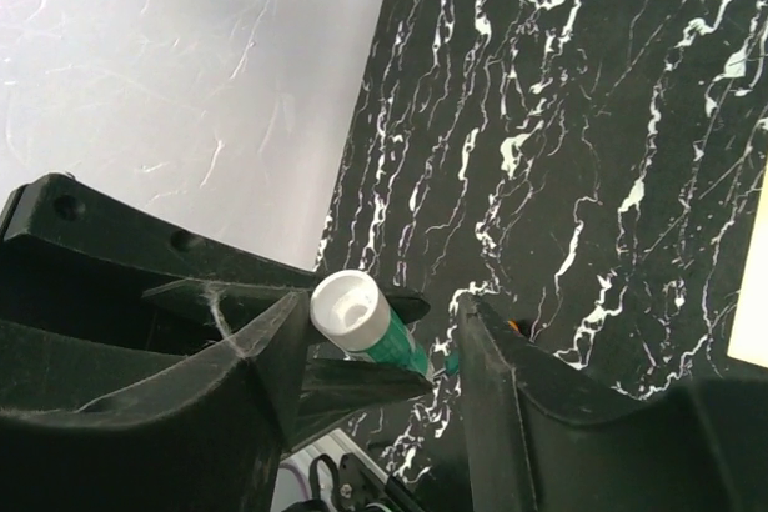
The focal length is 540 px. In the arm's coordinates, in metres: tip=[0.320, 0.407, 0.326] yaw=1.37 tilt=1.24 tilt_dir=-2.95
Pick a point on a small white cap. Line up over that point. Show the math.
Small white cap: at (347, 305)
Spot straight below the gripper: (380, 305)
Error right in the picture ≈ -0.003 m
Error up in the picture ≈ -0.001 m
Picture right, in the arm's axes = (cos(yaw), sin(yaw)) = (cos(1.37), sin(1.37)) = (0.199, 0.980)
Picture up, in the arm's axes = (-sin(yaw), cos(yaw)) = (-0.980, 0.199)
Move = error right · picture right + error up · picture up = -0.003 · (0.199, 0.980) + (-0.001) · (-0.980, 0.199) = (0.000, -0.003) m
Target = tip + move = (0.320, 0.407) + (0.000, -0.003) = (0.320, 0.404) m
Length of the move = √(0.000² + (-0.003)²) = 0.003 m
Lined up before moving (within 0.02 m)? 0.003 < 0.02, so yes
